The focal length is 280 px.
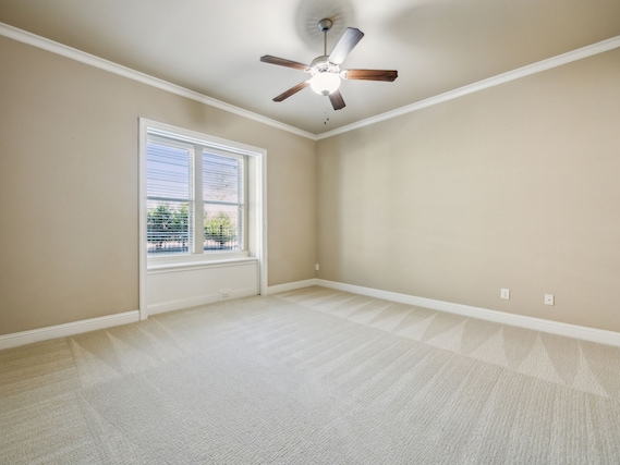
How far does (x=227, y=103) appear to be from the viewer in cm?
395

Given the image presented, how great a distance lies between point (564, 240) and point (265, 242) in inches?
147

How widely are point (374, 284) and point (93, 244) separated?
3.87 m

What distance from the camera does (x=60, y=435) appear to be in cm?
143

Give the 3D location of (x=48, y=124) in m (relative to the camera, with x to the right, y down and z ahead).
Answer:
(-2.57, -1.06, 2.56)

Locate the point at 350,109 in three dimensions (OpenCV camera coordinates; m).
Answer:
(0.59, -1.84, 4.17)

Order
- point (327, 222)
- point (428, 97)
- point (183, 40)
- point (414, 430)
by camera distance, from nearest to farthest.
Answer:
1. point (414, 430)
2. point (183, 40)
3. point (428, 97)
4. point (327, 222)

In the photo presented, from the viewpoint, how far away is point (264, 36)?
8.42ft

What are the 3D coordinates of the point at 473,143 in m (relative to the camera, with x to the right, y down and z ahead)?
(2.06, -1.13, 3.62)

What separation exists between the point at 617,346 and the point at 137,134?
213 inches

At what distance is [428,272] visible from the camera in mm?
3999

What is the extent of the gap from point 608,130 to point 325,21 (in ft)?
9.54

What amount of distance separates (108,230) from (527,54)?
4.83 meters

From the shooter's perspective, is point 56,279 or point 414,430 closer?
point 414,430

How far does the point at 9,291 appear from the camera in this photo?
7.75 ft

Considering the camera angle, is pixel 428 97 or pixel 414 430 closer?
pixel 414 430

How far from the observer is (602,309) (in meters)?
2.86

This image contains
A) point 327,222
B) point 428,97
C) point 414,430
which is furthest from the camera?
point 327,222

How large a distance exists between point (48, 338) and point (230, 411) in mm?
2258

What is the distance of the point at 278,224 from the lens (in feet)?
15.6

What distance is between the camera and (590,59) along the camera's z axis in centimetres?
291

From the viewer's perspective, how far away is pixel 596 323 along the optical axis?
9.47 ft

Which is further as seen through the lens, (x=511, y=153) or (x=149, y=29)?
(x=511, y=153)
